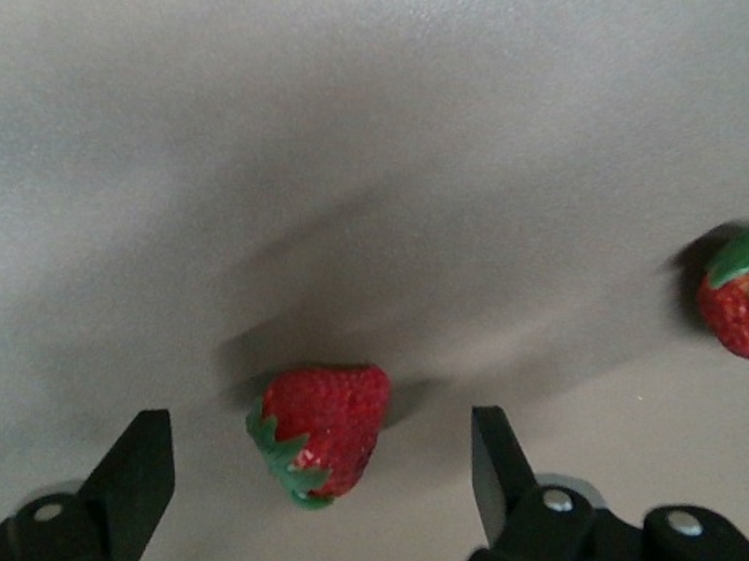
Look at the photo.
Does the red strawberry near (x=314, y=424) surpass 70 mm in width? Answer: nope
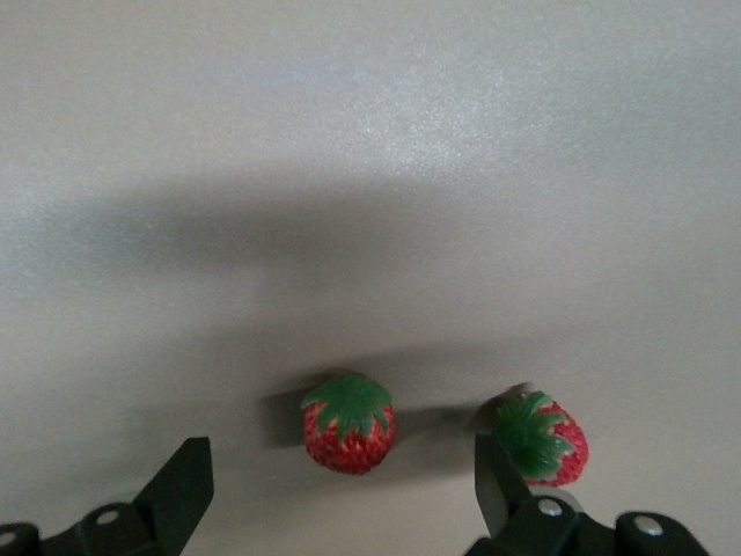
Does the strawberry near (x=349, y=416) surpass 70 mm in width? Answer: nope
